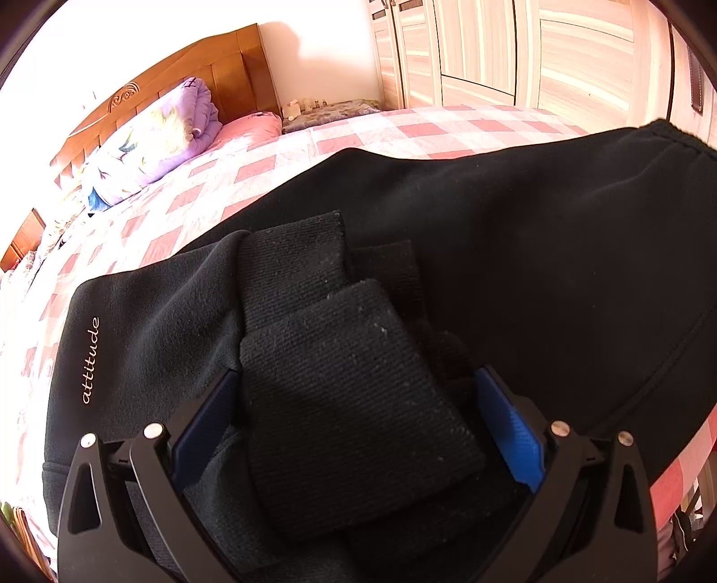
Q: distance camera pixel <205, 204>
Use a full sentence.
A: Pixel <205, 204> is at a depth of 28.8 cm.
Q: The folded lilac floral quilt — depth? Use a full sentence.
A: From the lens, the folded lilac floral quilt is about 71.8 cm away.
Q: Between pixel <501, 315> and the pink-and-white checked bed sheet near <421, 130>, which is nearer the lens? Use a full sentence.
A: The nearer to the camera, of the pink-and-white checked bed sheet near <421, 130> and pixel <501, 315>, is pixel <501, 315>.
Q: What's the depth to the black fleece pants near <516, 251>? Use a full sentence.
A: The image puts the black fleece pants near <516, 251> at a depth of 15.2 cm.
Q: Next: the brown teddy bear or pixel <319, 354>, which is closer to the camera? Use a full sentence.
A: There isn't a brown teddy bear in this view.
